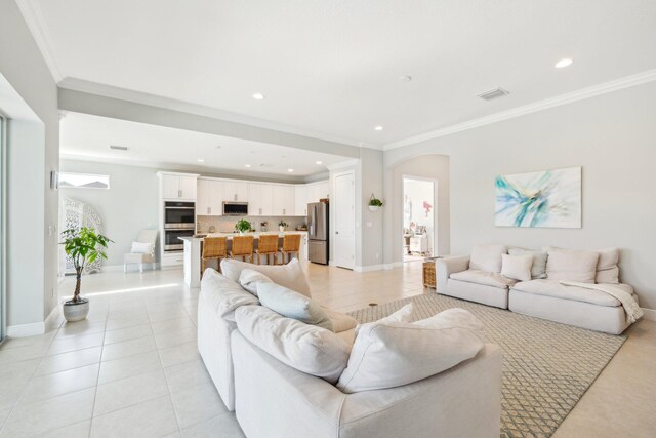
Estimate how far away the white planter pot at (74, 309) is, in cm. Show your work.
Opposite edges: (62, 308), (89, 308)
True size ≈ 31.5 cm
Size in the image = 89 − 62 = 27 px
Focal length ≈ 300 px
Depth = focal length × true size ÷ size in the image = 300 × 31.5 ÷ 27 = 350.0 cm
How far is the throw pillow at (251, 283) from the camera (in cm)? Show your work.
Opposite edges: (238, 280), (272, 281)
True size ≈ 26.3 cm
Size in the image = √((272 − 238)² + (281 − 280)²) = 34 px
Depth = focal length × true size ÷ size in the image = 300 × 26.3 ÷ 34 = 232.1 cm
